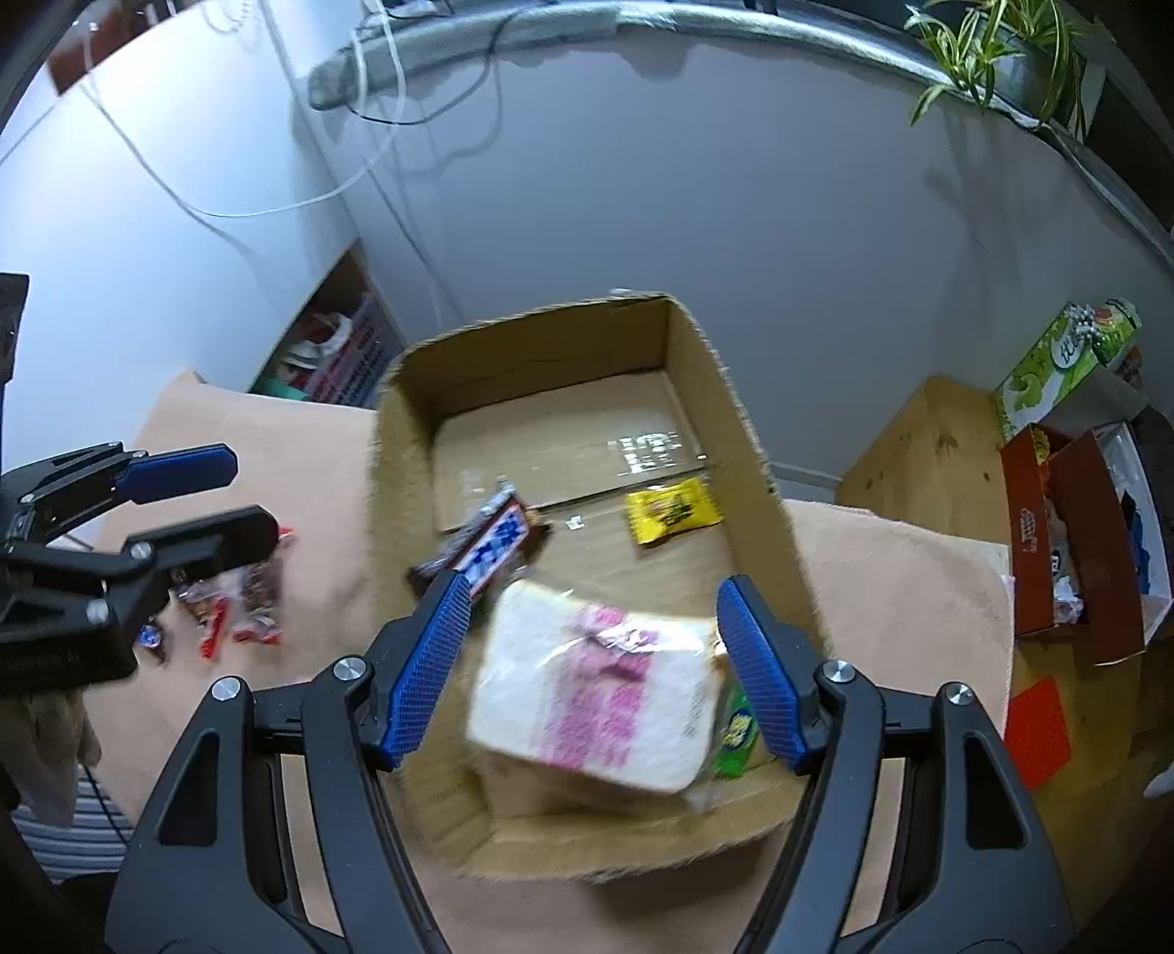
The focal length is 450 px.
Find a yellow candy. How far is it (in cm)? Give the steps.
Pixel: (672, 511)
Opposite edges: (665, 485), (678, 535)
Size in the image = √((678 − 665)² + (535 − 485)²) = 52 px
Real size ≈ 2.7 cm
Distance = focal length × real size / size in the image = 450 × 2.7 / 52 = 23.4 cm
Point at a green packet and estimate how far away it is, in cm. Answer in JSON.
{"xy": [734, 734], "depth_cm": 17.3}
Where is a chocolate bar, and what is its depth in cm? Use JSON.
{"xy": [489, 547], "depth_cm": 20.8}
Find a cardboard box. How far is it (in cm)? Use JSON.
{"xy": [764, 500], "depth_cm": 18.2}
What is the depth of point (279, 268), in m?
0.478
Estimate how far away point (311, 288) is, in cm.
55.6
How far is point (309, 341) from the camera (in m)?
0.678
